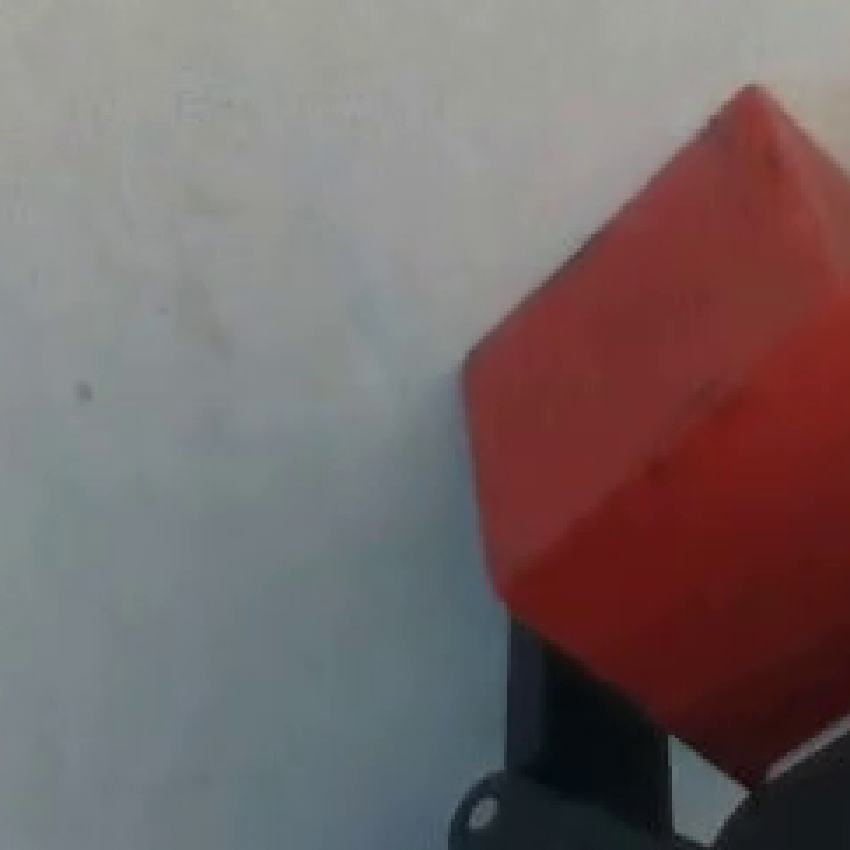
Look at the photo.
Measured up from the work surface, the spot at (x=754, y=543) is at 5.3 centimeters.
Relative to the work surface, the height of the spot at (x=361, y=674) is 0.0 centimeters.
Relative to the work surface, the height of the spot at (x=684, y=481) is 5.2 centimeters.
